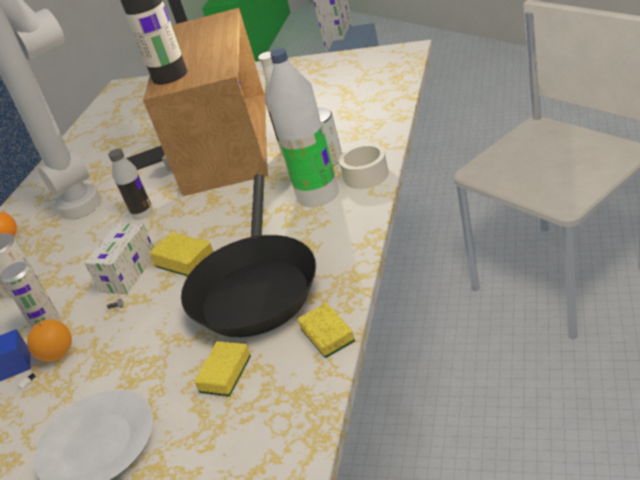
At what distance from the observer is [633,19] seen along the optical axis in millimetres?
2020

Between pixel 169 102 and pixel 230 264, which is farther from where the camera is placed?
pixel 169 102

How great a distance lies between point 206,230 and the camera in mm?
1529

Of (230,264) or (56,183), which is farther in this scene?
(56,183)

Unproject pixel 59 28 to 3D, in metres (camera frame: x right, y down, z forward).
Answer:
(-0.515, -0.418, 1.511)

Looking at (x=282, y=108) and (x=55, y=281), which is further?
(x=55, y=281)

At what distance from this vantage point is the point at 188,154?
5.233ft

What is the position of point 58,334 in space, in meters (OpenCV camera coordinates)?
(-0.440, 0.159, 1.287)

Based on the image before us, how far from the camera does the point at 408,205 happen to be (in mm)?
3055

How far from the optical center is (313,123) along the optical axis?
4.624ft

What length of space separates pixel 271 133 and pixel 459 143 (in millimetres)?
1710

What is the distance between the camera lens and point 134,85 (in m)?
2.21

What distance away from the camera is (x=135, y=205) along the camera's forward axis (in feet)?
5.24

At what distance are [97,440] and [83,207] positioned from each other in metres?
0.67

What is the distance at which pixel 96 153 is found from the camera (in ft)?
6.30

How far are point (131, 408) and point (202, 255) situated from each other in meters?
0.34

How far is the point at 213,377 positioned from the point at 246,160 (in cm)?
59.2

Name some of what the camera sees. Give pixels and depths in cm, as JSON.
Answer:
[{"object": "bottle", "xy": [300, 133], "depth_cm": 140.6}, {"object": "can", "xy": [28, 293], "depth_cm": 132.8}]
